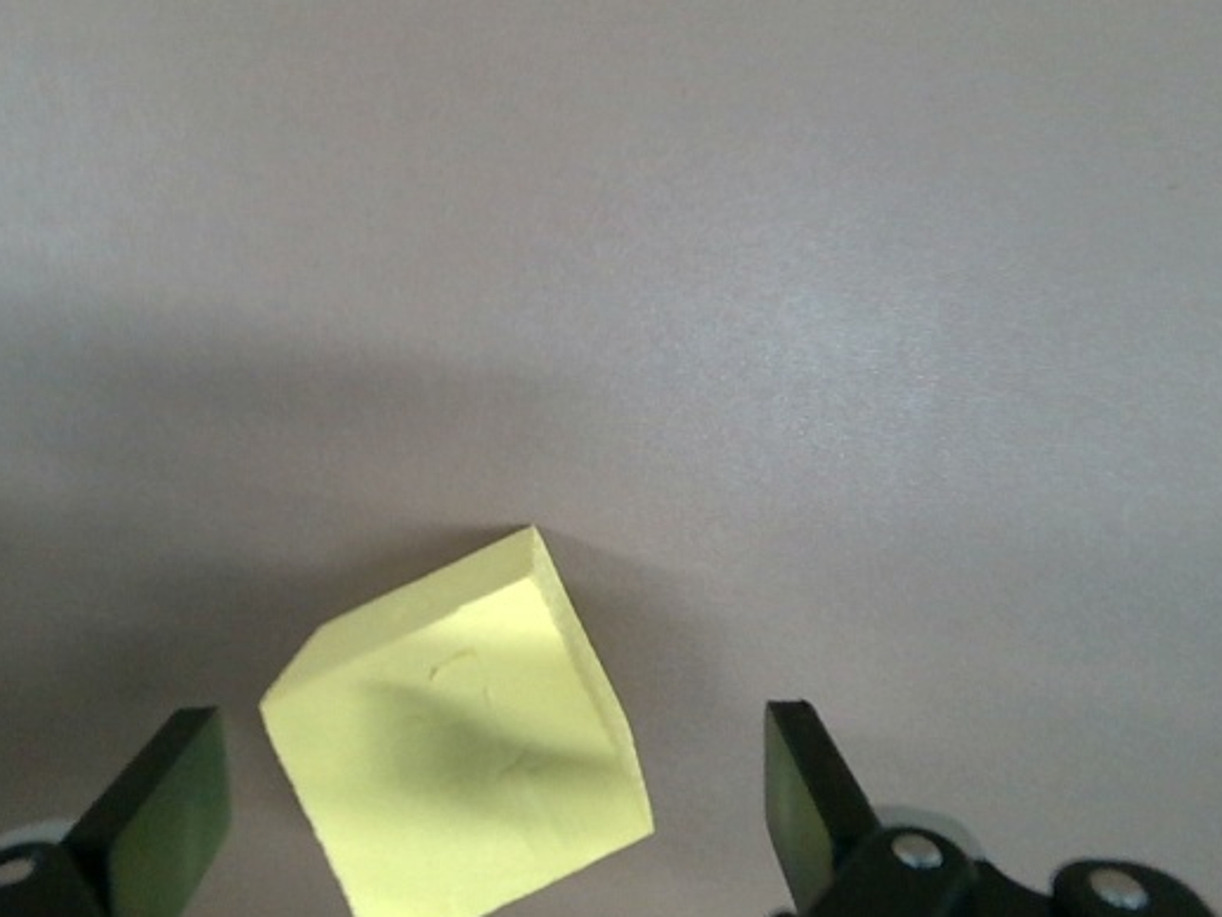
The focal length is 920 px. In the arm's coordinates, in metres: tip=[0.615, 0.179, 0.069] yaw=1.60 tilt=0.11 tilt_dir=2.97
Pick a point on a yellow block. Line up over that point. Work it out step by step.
Yellow block: pixel (462, 755)
Where the gripper would land: (501, 677)
Offset right in the picture: about -0.008 m
Offset up in the picture: about -0.015 m
Picture right, in the arm's axes = (cos(yaw), sin(yaw)) = (cos(1.60), sin(1.60)) = (-0.029, 1.000)
Picture up, in the arm's axes = (-sin(yaw), cos(yaw)) = (-1.000, -0.029)
Move = offset right * picture right + offset up * picture up = -0.008 * (-0.029, 1.000) + (-0.015) * (-1.000, -0.029) = (0.015, -0.008) m
New position = tip + move = (0.615, 0.179) + (0.015, -0.008) = (0.630, 0.171) m
Length of the move = sqrt(0.015^2 + (-0.008)^2) = 0.017 m
Lined up to begin with (within 0.02 m)? 0.017 < 0.02, so yes
